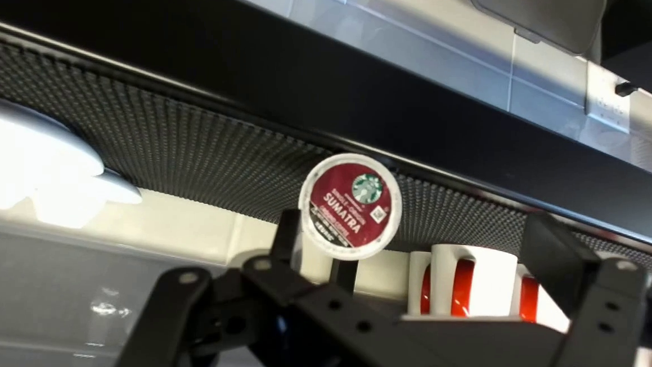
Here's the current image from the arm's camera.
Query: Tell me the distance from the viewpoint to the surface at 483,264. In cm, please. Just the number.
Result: 39.5
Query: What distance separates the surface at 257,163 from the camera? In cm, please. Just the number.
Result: 24.8
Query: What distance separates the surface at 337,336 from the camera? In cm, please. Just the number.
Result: 8.1
